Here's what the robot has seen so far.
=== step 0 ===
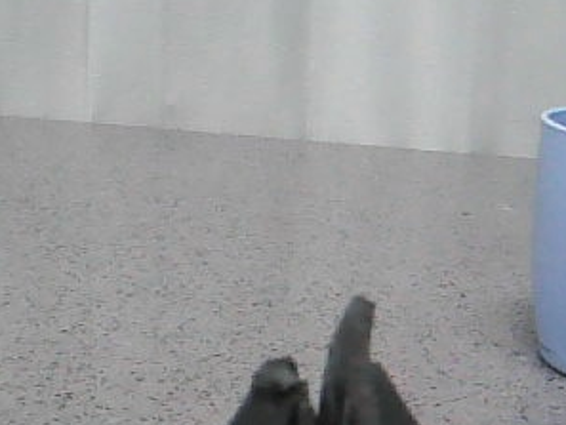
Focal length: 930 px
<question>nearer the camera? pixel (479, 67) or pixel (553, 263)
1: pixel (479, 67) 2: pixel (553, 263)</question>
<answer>2</answer>
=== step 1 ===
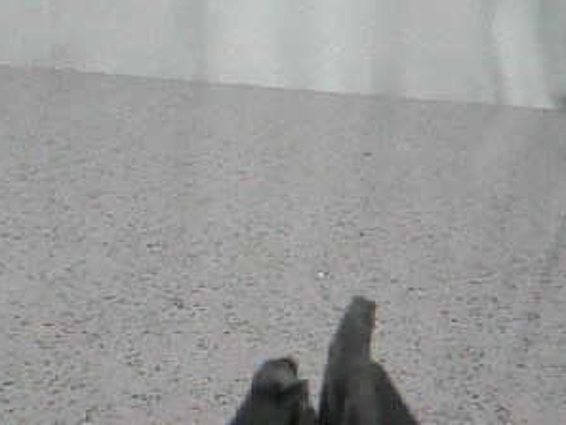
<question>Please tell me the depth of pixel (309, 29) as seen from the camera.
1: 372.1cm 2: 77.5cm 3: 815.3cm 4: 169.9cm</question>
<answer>2</answer>
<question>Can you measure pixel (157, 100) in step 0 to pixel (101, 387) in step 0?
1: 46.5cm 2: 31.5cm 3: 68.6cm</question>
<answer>1</answer>
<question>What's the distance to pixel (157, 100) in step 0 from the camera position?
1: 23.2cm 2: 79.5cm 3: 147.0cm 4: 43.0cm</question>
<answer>2</answer>
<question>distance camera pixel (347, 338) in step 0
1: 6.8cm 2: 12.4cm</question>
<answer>2</answer>
